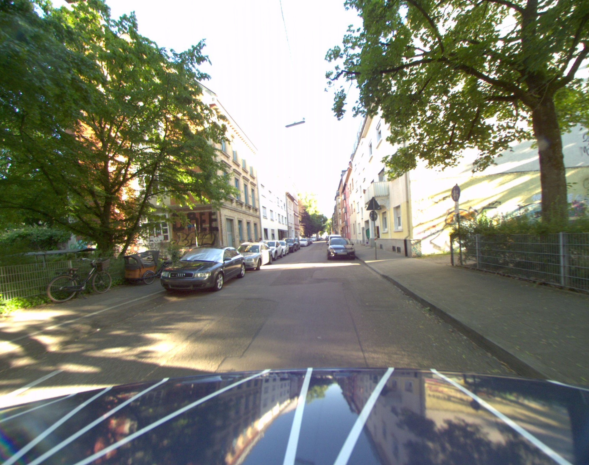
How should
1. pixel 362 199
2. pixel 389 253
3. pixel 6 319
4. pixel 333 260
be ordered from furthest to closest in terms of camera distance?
1. pixel 362 199
2. pixel 389 253
3. pixel 333 260
4. pixel 6 319

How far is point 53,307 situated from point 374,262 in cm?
1268

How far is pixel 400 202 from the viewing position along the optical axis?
13851mm

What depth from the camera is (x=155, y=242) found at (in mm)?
18180

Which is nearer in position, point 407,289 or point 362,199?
point 407,289

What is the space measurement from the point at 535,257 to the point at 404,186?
351 inches

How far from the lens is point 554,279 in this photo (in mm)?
4526

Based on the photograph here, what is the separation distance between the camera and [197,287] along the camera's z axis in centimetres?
717

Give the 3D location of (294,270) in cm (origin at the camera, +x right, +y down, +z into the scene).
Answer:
(3, 197, 1220)

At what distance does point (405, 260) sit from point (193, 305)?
10587 mm

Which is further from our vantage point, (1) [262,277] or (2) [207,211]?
(2) [207,211]

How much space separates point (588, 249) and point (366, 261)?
1028cm

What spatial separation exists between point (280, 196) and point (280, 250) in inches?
924

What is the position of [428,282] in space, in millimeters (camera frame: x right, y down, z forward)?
(4153, 1553, 7060)

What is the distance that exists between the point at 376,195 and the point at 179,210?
45.8 feet

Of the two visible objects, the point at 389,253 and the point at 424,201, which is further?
the point at 389,253

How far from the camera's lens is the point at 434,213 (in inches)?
467

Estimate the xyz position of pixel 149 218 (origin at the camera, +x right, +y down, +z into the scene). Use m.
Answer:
(-8.65, -0.78, 15.13)

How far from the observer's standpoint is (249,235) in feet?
80.6

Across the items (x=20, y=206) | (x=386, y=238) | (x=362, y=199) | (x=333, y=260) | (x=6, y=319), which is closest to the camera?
(x=6, y=319)

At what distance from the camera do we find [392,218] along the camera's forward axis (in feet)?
51.3

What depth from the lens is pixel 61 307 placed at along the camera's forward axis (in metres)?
6.85

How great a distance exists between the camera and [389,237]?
16811 millimetres
